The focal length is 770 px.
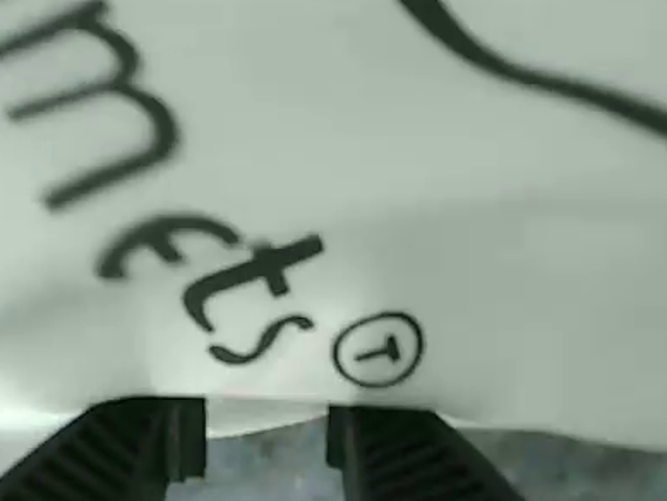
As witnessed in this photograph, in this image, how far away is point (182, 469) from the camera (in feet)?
0.39

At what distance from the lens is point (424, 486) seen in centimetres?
9.9

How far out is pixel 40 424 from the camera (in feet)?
0.38

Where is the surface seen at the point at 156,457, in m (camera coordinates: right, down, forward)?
(-0.025, 0.030, 0.110)

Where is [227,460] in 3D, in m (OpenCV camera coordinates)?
(-0.019, 0.037, 0.137)

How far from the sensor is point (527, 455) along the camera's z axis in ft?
0.51

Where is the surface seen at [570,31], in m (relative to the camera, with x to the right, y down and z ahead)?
(0.028, -0.026, 0.097)

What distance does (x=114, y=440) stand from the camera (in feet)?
0.35

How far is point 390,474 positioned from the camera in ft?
0.33

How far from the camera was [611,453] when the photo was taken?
6.26 inches

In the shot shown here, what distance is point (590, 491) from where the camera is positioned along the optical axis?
0.17 meters

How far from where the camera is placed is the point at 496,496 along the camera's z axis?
0.10m
